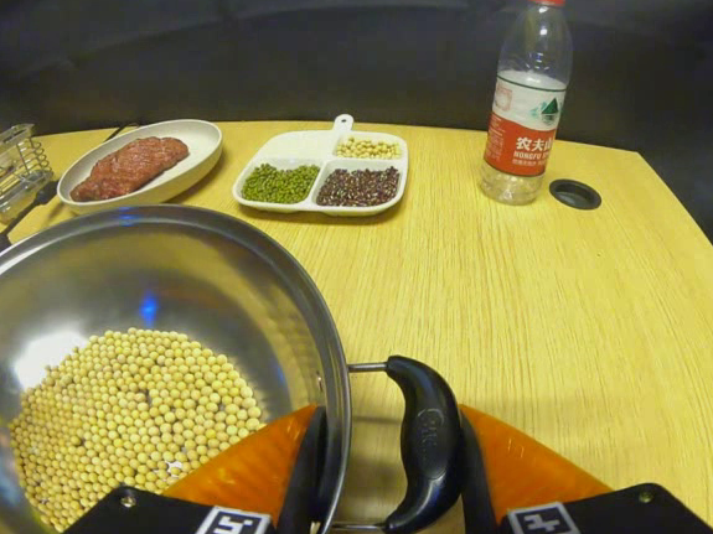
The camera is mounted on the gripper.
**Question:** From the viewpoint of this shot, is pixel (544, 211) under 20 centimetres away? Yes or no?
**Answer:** no

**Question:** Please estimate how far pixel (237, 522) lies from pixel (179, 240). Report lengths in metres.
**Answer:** Around 0.188 metres.

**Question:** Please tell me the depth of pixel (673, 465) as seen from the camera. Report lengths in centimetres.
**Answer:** Approximately 14.6 centimetres.

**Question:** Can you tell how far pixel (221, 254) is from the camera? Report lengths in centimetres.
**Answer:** About 20.9 centimetres from the camera.

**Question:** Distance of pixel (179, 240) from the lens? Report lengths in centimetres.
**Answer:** 21.8 centimetres from the camera.

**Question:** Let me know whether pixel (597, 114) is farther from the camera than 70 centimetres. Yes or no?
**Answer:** no

